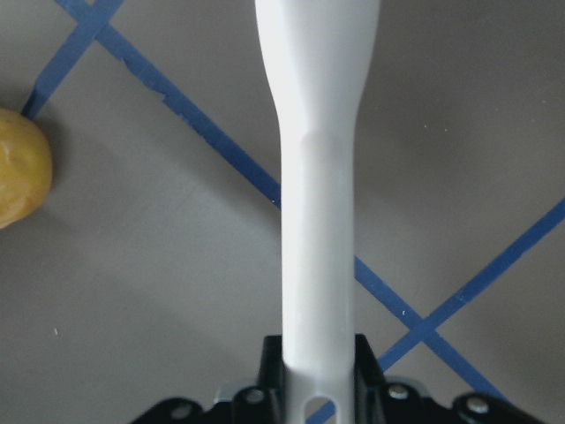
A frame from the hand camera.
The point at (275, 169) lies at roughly 8.5in from the camera.
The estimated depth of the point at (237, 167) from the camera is 8.5in.
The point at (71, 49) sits 7.8in from the camera.
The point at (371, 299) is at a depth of 9.4in.
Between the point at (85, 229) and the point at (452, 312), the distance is 8.4in.
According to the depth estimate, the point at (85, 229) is 8.8in from the camera.
